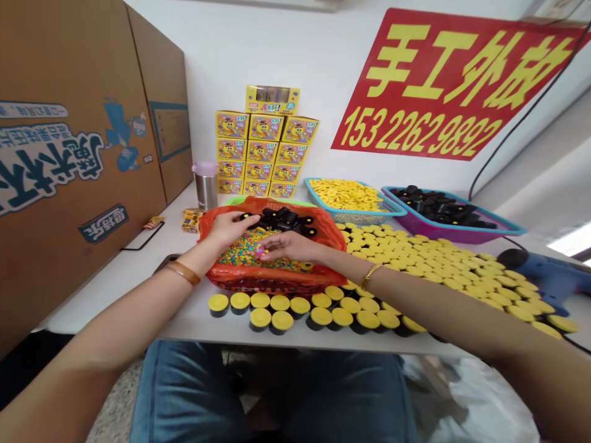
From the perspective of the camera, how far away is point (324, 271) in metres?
0.361

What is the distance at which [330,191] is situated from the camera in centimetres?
74.1

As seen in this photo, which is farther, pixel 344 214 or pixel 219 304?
pixel 344 214

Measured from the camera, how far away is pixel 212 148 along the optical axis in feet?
2.592

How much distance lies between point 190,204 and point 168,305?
51.8 cm

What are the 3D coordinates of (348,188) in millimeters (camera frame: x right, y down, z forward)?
(186, -164, 785)

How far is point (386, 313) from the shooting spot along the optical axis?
355 millimetres

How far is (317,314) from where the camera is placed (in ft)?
1.052

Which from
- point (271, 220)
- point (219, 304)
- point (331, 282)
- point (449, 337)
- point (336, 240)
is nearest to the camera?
point (449, 337)

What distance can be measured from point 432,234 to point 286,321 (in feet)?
1.843

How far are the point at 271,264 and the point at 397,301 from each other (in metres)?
0.231

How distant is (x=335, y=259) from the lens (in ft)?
1.083

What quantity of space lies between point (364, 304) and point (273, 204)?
38.7 centimetres

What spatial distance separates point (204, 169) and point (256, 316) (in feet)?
1.615

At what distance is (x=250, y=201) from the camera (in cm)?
56.3

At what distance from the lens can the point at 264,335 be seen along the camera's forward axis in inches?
12.14

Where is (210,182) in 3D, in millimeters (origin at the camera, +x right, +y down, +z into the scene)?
(-258, -158, 552)

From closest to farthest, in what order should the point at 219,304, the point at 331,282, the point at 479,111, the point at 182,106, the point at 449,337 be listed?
the point at 449,337 < the point at 219,304 < the point at 331,282 < the point at 182,106 < the point at 479,111

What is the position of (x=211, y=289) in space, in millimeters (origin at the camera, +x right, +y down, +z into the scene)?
(-152, 166, 331)

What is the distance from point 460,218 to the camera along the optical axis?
0.793 meters

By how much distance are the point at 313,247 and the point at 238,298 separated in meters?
0.167

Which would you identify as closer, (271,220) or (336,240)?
(336,240)
